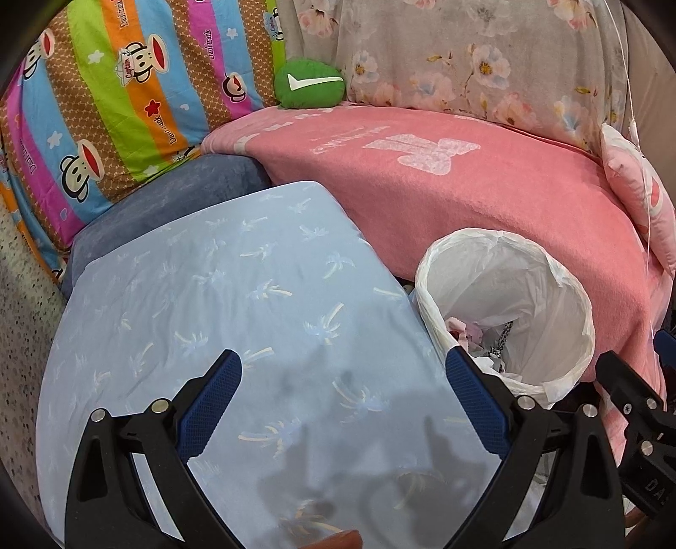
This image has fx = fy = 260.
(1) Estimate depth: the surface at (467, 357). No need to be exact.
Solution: 10 centimeters
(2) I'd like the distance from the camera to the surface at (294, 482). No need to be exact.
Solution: 16 centimeters
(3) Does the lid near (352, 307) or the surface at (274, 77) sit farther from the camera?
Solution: not in view
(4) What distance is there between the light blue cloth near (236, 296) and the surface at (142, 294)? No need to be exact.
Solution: 19 centimeters
